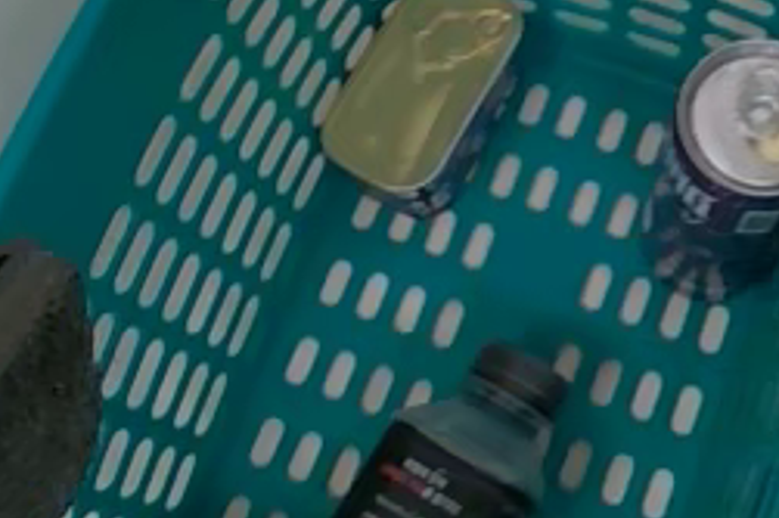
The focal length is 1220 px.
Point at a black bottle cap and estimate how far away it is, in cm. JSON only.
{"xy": [501, 367], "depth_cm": 46.8}
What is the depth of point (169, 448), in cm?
47.4
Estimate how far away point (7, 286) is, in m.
0.108
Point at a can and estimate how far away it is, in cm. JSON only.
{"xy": [761, 113], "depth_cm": 39.5}
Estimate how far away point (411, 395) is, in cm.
52.0
